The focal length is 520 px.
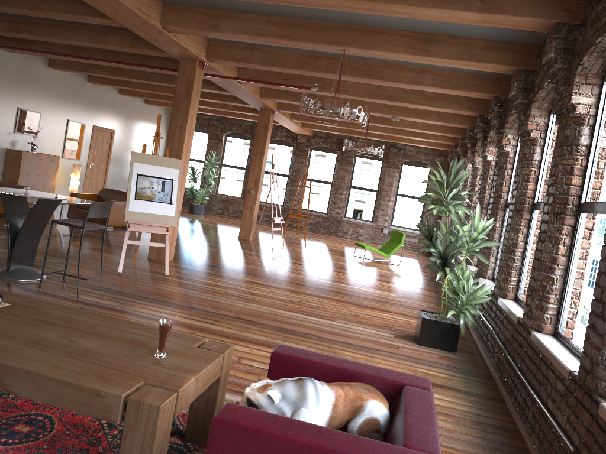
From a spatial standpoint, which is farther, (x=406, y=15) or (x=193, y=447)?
(x=406, y=15)

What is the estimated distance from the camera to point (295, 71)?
764 cm

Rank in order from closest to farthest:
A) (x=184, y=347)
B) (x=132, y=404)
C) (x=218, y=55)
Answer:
(x=132, y=404) → (x=184, y=347) → (x=218, y=55)

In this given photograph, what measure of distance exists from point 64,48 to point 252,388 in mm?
9425

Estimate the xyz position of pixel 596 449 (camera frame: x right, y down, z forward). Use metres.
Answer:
(1.45, 1.22, 2.60)

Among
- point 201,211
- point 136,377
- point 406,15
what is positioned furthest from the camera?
point 201,211

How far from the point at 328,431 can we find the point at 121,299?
4.03 meters

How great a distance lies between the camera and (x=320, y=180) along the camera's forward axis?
17.0 m

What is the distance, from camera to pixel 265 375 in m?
4.07

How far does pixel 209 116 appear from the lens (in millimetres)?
17507

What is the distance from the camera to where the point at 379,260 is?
12.7 m

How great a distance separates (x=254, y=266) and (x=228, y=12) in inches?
169

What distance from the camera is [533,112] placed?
5.44 metres

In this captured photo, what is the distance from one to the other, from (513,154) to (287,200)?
1073 cm

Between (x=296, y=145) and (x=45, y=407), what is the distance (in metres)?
14.4

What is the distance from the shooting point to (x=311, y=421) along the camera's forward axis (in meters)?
2.29

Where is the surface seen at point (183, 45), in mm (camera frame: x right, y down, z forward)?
(-1608, -2119, 7067)

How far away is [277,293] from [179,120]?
3.00m

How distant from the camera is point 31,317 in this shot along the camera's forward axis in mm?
2849

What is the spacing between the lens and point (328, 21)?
5962 millimetres

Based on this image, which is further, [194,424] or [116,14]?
[116,14]

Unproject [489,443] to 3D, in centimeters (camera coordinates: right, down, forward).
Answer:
(126, 163, 355)

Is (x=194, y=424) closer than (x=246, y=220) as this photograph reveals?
Yes
